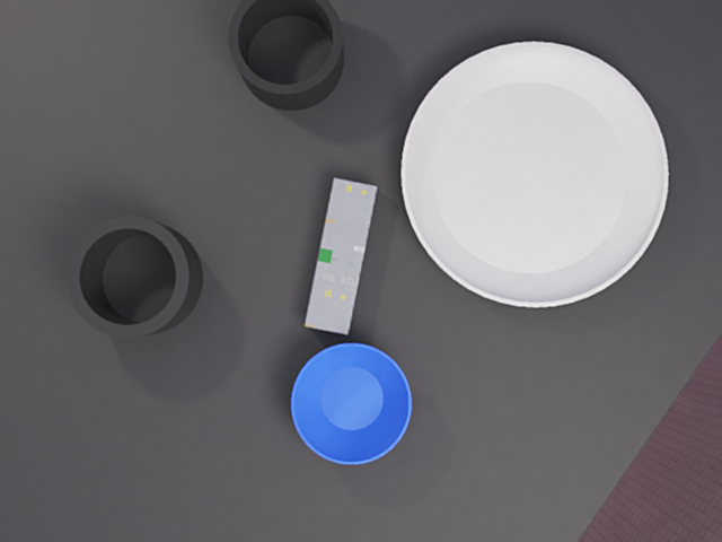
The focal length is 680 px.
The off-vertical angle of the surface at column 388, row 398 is 41 deg.
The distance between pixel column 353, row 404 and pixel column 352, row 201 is 0.171 metres.
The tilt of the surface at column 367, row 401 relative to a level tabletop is 0 deg.
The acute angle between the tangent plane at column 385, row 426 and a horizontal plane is 52 deg.
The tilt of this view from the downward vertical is 2 deg.
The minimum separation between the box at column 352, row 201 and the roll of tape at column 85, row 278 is 0.093 metres.
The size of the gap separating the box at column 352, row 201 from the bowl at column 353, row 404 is 0.012 metres.
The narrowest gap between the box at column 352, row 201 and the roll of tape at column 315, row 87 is 0.068 metres.
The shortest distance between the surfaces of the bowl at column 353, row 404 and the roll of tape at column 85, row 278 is 0.107 metres.
